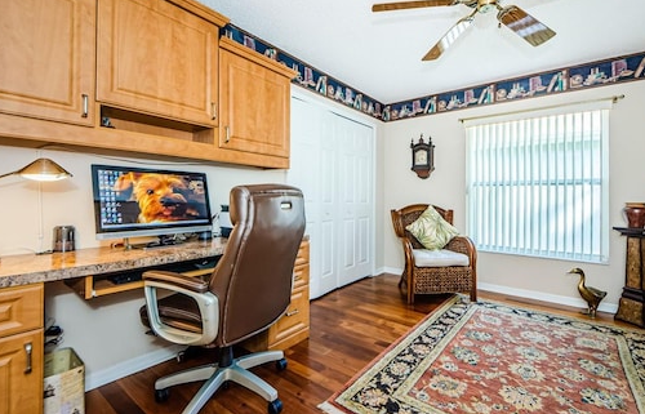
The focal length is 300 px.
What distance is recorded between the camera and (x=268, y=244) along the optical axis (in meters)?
1.44

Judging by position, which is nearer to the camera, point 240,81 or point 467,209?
point 240,81

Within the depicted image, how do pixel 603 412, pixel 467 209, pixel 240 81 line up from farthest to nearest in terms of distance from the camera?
pixel 467 209 → pixel 240 81 → pixel 603 412

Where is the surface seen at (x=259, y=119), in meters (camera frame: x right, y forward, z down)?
(-0.47, 2.43, -0.69)

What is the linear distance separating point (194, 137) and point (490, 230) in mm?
3309

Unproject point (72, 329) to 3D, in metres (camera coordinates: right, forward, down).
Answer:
(-1.39, 1.85, 0.70)

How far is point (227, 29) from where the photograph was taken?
254 cm

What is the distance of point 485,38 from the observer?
241 centimetres

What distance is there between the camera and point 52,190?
5.93 feet

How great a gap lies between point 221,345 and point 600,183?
11.9 feet

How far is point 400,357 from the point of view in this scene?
6.61 ft

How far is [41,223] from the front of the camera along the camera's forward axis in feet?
5.82

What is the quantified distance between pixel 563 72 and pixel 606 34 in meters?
0.67

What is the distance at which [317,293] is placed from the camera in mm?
3342

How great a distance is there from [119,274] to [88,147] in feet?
2.62

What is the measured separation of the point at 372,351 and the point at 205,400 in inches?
44.5

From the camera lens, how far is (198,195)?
2.30m

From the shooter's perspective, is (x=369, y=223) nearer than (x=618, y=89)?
No

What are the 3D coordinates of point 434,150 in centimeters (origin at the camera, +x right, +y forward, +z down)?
(156, 392, -77)

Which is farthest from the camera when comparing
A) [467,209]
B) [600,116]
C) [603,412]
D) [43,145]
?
[467,209]

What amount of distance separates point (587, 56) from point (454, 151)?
1573mm

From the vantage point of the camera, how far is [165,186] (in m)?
2.13

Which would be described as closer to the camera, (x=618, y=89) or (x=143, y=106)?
(x=143, y=106)
